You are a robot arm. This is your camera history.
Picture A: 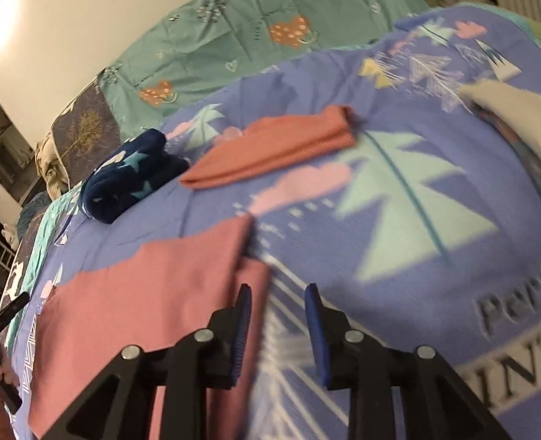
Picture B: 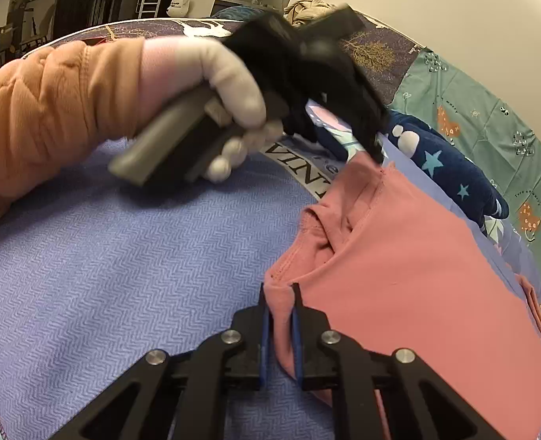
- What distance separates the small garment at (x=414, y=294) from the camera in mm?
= 136
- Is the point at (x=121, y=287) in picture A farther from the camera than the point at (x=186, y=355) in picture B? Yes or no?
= yes
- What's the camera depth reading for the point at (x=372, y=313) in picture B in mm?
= 119
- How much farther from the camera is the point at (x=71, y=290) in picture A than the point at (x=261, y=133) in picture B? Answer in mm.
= 122
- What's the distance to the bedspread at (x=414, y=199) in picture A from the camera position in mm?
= 132
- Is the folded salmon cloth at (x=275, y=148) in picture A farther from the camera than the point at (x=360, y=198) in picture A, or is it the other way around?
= folded salmon cloth at (x=275, y=148) in picture A
